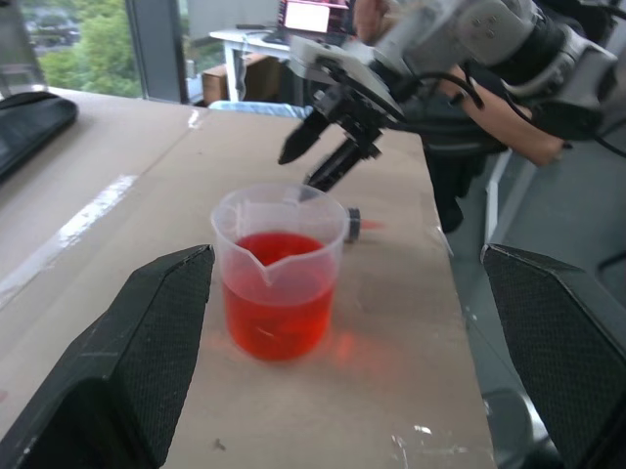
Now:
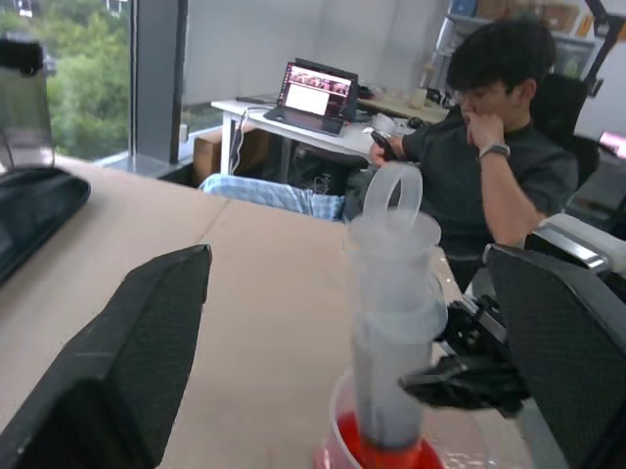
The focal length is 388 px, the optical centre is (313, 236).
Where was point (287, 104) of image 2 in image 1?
[286, 24]
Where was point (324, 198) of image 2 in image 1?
hidden
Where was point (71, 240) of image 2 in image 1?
[64, 150]
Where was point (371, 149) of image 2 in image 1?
hidden
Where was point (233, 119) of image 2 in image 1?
[234, 48]
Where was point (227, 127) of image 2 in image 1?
[230, 57]
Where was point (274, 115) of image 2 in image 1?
[273, 38]
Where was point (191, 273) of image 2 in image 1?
on the gripper
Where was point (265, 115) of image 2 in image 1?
[264, 39]
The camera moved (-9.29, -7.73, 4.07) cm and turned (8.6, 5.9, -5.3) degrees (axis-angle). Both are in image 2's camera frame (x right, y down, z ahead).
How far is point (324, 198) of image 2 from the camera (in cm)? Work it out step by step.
In image 1: hidden, so can't triangulate
Estimated depth ≈ 110.1 cm
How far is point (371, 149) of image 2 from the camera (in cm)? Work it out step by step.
In image 1: hidden, so can't triangulate
Estimated depth ≈ 127.9 cm
